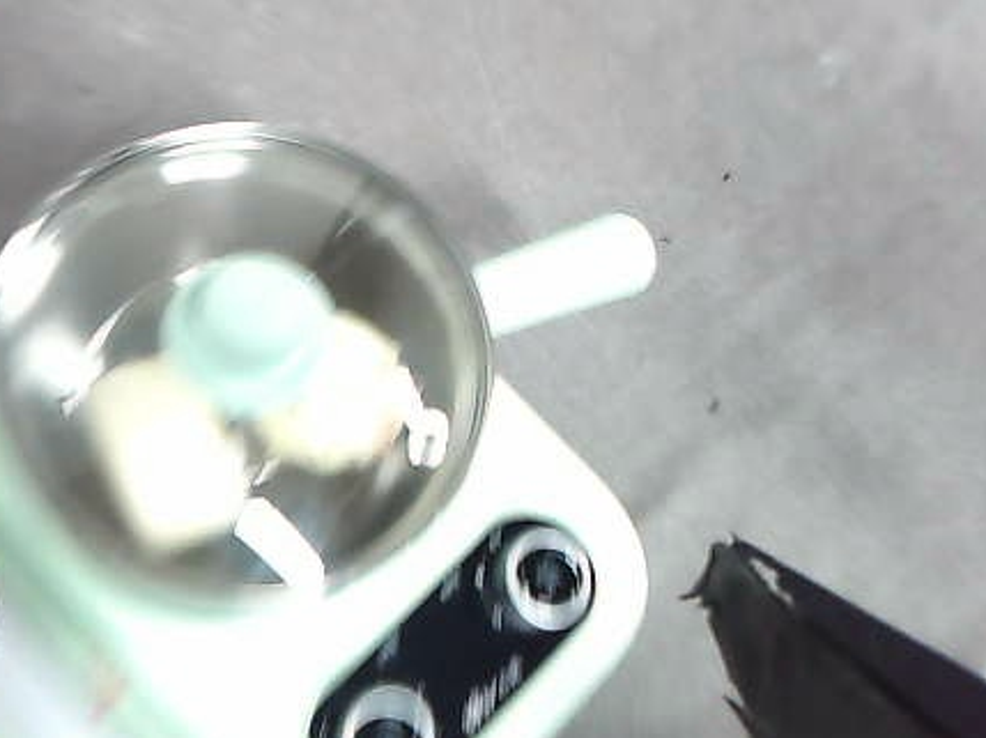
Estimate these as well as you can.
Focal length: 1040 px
> Where does the lid located at (235, 334) sit, left or right, with respect to the gripper?
(A) right
(B) left
(B) left
